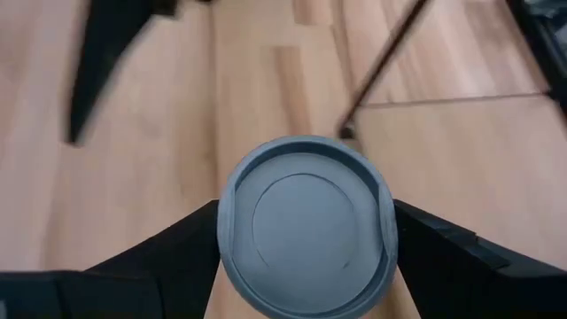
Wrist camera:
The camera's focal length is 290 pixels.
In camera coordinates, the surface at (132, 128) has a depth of 10.7 inches.
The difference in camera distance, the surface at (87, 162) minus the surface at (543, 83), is -3.4 inches.
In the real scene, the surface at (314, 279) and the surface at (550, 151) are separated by 11.1 inches, point to point.
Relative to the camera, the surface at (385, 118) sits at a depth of 9.8 inches.
